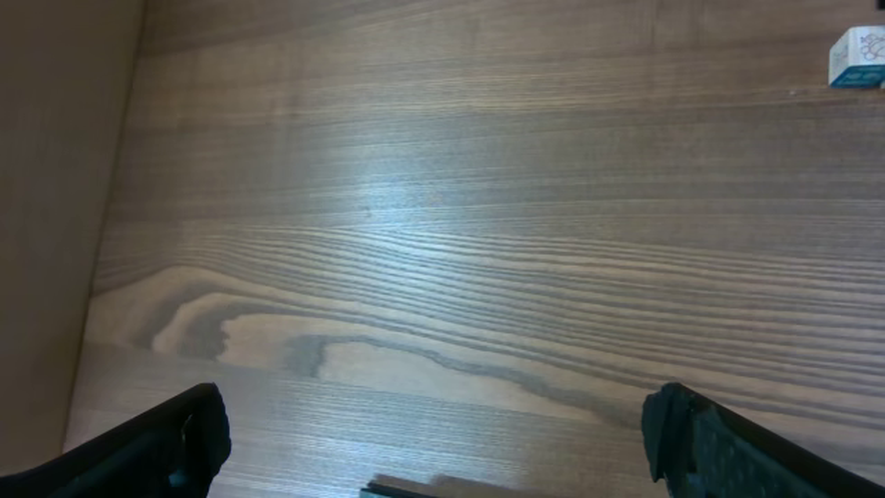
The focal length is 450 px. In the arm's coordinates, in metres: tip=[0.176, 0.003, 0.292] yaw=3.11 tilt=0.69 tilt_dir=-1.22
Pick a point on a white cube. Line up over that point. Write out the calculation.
White cube: at (859, 49)
Where the gripper would land: (547, 350)
Error right in the picture ≈ 0.231 m
Error up in the picture ≈ 0.218 m
Picture right, in the arm's axes = (cos(yaw), sin(yaw)) = (cos(3.11), sin(3.11)) = (-1.000, 0.032)
Picture up, in the arm's axes = (-sin(yaw), cos(yaw)) = (-0.032, -1.000)
Move = error right × picture right + error up × picture up = 0.231 × (-1.000, 0.032) + 0.218 × (-0.032, -1.000) = (-0.238, -0.211) m
Goal = tip + move = (0.176, 0.003) + (-0.238, -0.211) = (-0.062, -0.208) m
Distance to move = √((-0.238)² + (-0.211)²) = 0.318 m
Lined up before the move (within 0.02 m)? 0.318 ≥ 0.02, so no
